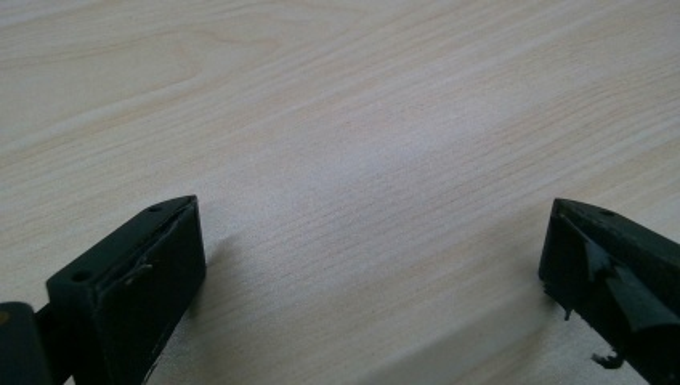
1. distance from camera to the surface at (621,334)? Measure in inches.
2.6
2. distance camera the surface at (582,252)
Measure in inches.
2.9
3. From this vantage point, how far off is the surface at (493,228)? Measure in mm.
104
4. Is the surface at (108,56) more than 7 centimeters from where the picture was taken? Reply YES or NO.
YES
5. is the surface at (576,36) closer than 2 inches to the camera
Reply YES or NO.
NO
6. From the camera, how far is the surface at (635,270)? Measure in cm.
6.3
